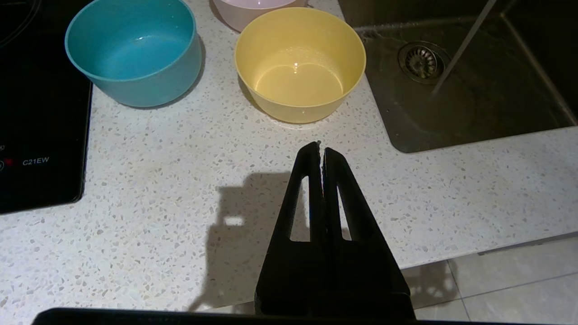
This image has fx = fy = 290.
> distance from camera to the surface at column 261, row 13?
32.2cm
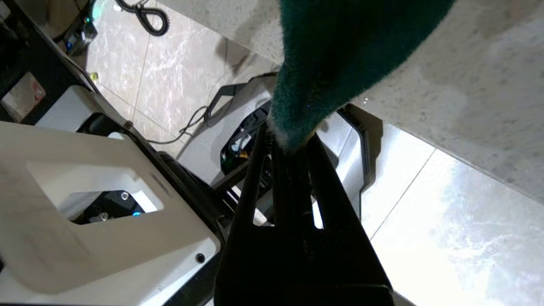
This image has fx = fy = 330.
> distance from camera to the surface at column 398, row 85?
22.5cm
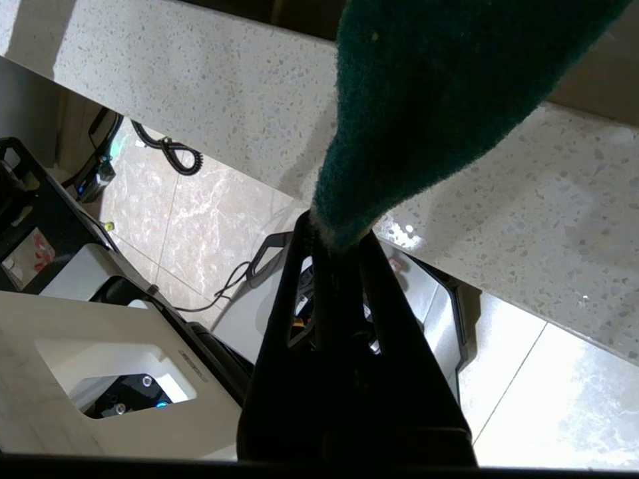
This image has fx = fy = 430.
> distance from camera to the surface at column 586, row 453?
104.9cm
